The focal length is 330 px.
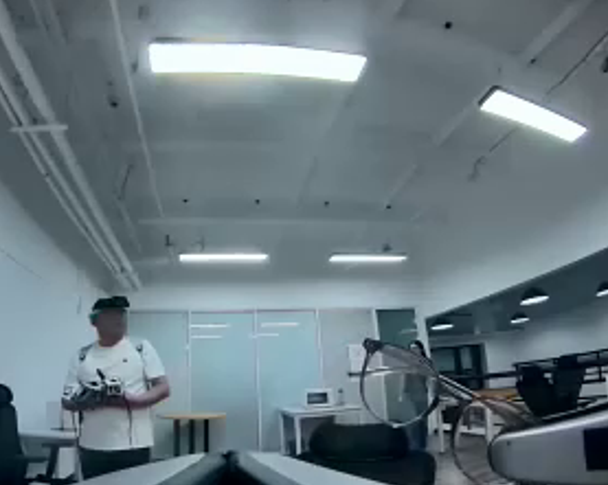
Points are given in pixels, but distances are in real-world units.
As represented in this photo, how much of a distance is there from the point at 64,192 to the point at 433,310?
20.786 feet

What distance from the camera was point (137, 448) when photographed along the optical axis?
59.13 inches

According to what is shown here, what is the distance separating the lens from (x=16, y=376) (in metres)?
2.115

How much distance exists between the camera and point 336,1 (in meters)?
2.685

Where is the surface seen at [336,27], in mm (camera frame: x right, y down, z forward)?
(367, -1998, 2941)

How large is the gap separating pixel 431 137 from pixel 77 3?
14.072ft

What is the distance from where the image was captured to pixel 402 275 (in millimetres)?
7038

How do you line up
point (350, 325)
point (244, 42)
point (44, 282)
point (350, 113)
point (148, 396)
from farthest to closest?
point (350, 325) → point (350, 113) → point (44, 282) → point (244, 42) → point (148, 396)

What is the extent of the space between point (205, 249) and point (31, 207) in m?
3.699

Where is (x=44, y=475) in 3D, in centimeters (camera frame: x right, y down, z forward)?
(-195.2, 180.0, 168.4)

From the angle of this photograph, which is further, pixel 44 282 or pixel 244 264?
pixel 244 264

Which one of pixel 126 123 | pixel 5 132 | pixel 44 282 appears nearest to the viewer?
pixel 5 132

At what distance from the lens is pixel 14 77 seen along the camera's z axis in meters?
1.574

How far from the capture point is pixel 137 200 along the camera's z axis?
15.925 feet

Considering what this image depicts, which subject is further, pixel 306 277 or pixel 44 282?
pixel 306 277

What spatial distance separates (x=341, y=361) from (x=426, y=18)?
5164 mm

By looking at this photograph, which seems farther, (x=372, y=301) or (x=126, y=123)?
(x=372, y=301)

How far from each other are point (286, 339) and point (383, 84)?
171.29 inches

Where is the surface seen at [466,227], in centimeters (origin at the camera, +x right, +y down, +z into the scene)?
(325.7, -35.4, 665.0)

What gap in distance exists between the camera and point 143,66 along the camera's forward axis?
286.5 cm

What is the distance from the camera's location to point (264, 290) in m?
6.310

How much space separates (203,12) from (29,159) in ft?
7.266

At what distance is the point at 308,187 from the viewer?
5374 mm
